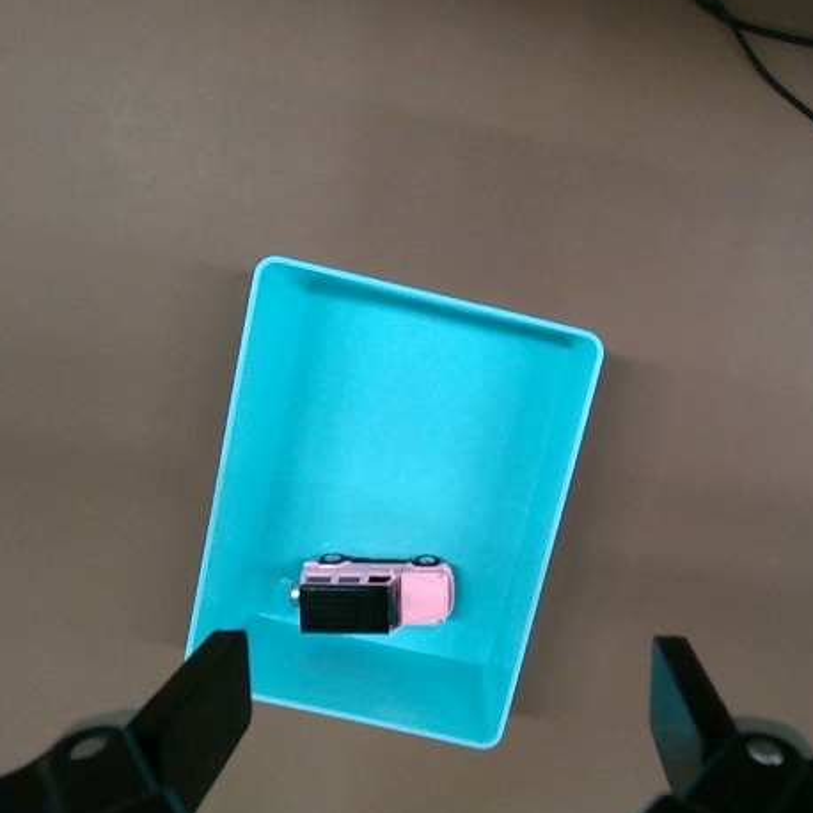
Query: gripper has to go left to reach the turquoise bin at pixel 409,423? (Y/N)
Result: Y
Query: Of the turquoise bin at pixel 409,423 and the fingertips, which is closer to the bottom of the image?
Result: The fingertips are nearer the bottom of the image than the turquoise bin at pixel 409,423.
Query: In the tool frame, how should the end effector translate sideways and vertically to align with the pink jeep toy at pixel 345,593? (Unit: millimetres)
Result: It's 109 millimetres to the left and 135 millimetres down.
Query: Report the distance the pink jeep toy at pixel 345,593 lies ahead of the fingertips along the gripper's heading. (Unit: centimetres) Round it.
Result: The pink jeep toy at pixel 345,593: 36 centimetres.
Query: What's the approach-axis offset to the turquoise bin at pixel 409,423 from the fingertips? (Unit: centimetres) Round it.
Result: Around 41 centimetres to go.
